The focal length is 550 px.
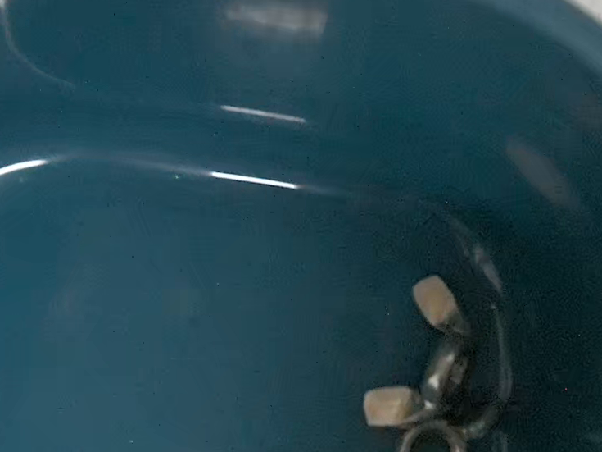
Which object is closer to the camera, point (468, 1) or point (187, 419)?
point (468, 1)

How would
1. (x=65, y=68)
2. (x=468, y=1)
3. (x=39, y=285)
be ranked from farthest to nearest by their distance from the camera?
(x=39, y=285)
(x=65, y=68)
(x=468, y=1)

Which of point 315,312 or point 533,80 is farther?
point 315,312

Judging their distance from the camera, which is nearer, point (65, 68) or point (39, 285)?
point (65, 68)

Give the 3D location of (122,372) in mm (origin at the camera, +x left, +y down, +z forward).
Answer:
(38, 30, 126)

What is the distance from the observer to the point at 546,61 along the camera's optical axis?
0.229ft

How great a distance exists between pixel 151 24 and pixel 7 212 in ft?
0.210

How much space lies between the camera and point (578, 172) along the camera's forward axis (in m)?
0.080

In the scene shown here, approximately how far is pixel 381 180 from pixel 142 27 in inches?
2.09

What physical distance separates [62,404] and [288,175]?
0.220ft

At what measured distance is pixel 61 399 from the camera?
0.414 feet

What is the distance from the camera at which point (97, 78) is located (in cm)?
11.1

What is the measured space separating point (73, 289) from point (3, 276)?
0.049 ft

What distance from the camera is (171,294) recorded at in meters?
0.128

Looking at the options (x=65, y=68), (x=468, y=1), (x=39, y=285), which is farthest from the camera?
(x=39, y=285)

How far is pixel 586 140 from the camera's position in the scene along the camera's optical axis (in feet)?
0.243

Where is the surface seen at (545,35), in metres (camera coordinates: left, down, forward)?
(-0.031, -0.022, 0.067)

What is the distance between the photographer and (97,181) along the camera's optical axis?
133 millimetres

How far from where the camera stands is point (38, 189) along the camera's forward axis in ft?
0.440

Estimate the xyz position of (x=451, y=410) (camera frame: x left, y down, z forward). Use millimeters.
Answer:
(-33, 37, 112)

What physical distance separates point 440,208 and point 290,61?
4.7 cm

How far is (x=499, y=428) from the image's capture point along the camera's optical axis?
112 mm

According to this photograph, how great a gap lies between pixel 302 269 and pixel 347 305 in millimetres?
13
